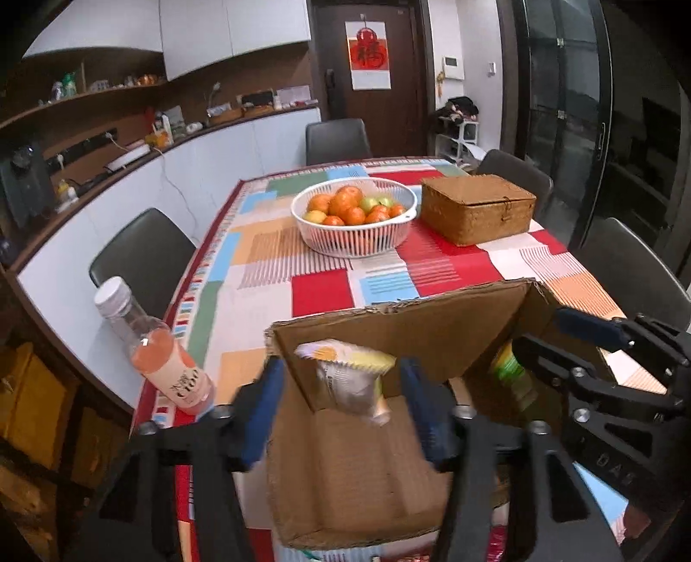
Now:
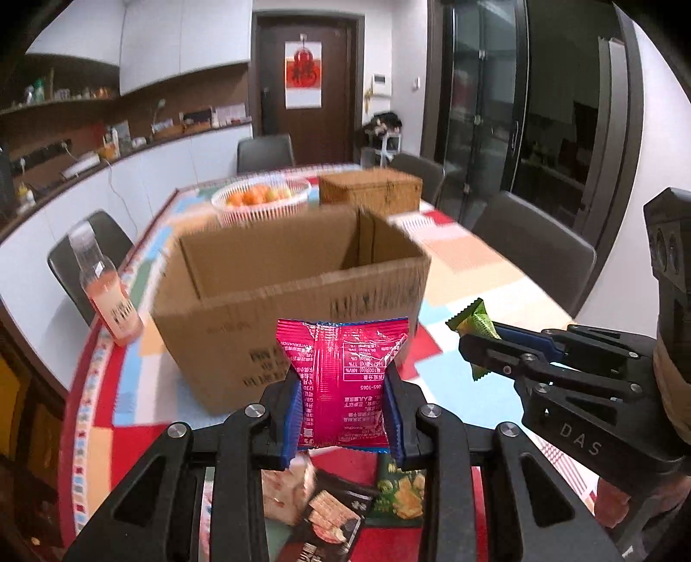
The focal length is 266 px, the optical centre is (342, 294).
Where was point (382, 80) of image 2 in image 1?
[454, 63]
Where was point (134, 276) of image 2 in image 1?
[196, 306]
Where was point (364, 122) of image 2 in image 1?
[437, 107]
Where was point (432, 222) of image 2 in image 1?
[548, 251]
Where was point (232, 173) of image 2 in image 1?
[301, 158]
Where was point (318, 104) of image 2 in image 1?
[387, 86]
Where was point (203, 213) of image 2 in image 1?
[277, 216]
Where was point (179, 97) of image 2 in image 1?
[235, 79]
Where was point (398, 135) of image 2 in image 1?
[475, 122]
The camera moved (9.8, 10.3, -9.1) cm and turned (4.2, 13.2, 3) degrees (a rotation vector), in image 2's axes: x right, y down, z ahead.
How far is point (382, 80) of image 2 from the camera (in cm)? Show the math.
Same point in image 1: (454, 63)
Lens distortion: too large to triangulate
Depth by eye ≈ 180.3 cm
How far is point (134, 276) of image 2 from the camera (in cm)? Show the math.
Same point in image 1: (196, 306)
Lens distortion: too large to triangulate
Depth by eye ≈ 43.8 cm
